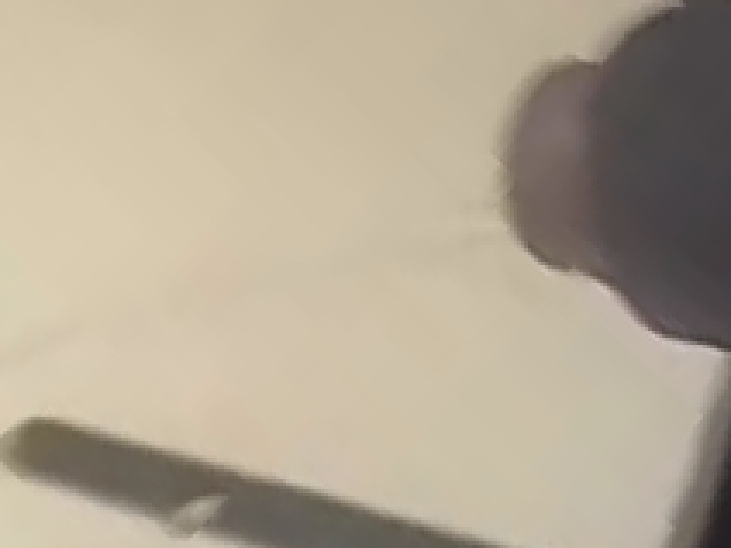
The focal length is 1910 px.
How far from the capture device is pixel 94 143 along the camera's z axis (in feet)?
2.09

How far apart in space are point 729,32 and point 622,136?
2.3 cm

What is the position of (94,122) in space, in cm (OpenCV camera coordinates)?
(-8.9, -5.0, 63.8)

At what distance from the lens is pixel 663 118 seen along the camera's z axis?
0.913ft

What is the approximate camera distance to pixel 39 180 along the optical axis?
2.084 ft

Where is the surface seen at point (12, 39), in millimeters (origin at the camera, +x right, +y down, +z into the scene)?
(-114, -76, 622)

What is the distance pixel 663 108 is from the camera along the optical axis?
10.97 inches

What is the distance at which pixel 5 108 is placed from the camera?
2.045ft

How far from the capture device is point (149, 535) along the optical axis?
400 millimetres

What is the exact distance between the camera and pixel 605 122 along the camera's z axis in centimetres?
28.1

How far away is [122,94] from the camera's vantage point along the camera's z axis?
2.095 feet

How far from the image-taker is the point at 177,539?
0.40 m

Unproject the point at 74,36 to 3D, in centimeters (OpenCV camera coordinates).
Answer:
(-9.5, -7.8, 62.7)
